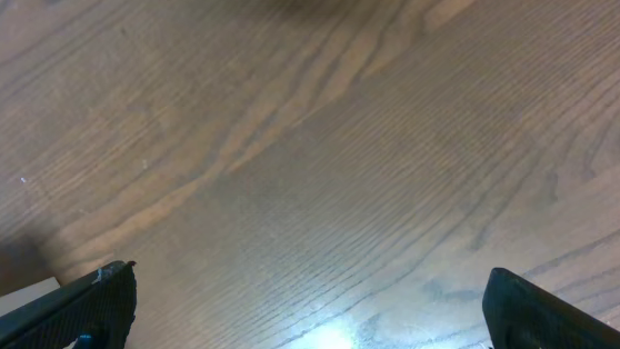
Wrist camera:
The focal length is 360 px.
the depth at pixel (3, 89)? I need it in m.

I'd estimate 0.366 meters.

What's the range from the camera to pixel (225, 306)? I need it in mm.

The depth is 344 millimeters.

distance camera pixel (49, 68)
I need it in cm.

It's roughly 36.0 centimeters from the lens.

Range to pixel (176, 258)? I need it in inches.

About 13.7 inches from the camera.

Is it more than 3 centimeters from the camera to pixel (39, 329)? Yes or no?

yes

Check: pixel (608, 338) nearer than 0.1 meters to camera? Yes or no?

yes

